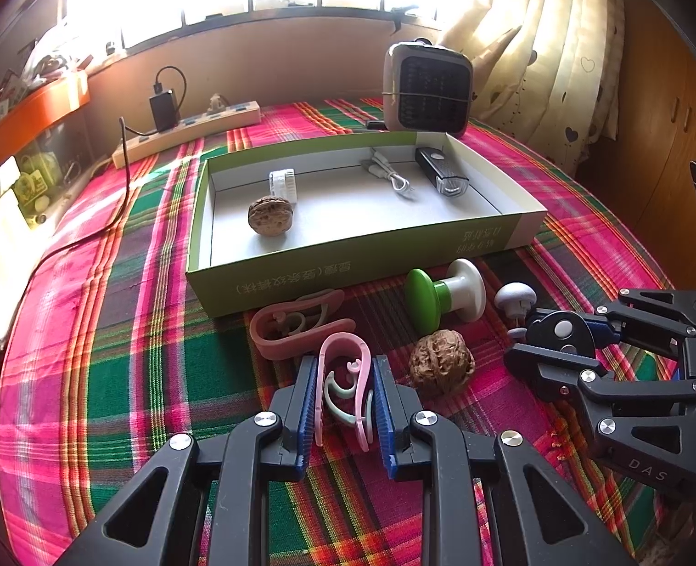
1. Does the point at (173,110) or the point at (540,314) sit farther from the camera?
The point at (173,110).
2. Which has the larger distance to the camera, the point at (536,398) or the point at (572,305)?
The point at (572,305).
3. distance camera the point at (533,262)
18.6 centimetres.
